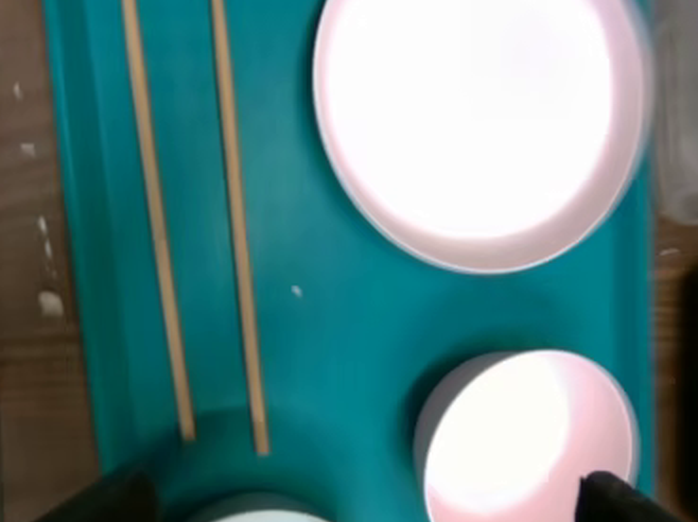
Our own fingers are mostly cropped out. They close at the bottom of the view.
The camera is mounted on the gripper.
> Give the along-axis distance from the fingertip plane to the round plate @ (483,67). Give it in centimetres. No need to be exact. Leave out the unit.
27
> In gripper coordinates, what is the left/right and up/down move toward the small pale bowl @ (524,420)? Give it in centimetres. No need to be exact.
9 right; 15 down
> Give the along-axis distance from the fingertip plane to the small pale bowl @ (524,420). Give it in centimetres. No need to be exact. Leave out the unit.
20
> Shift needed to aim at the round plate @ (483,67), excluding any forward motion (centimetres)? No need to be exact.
6 right; 3 up
